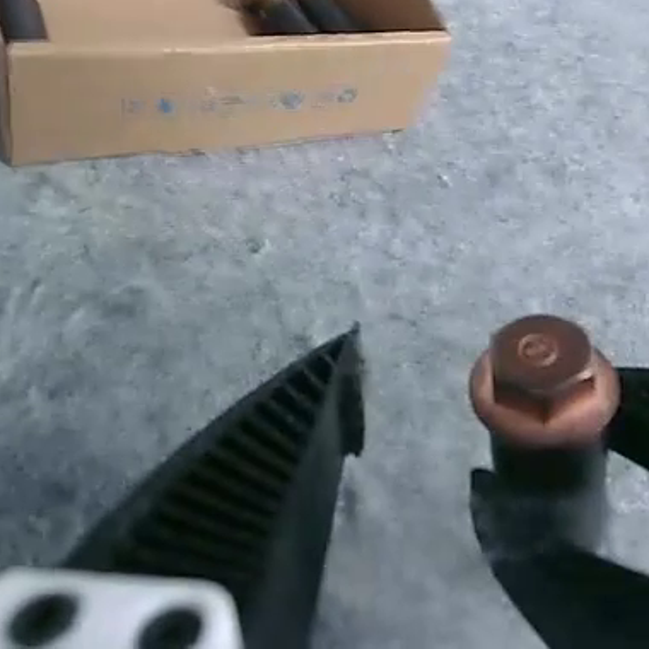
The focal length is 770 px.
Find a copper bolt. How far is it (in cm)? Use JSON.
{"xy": [543, 388], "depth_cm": 9.7}
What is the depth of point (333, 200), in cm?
28.2
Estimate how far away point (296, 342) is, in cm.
24.1
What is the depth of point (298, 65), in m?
0.260
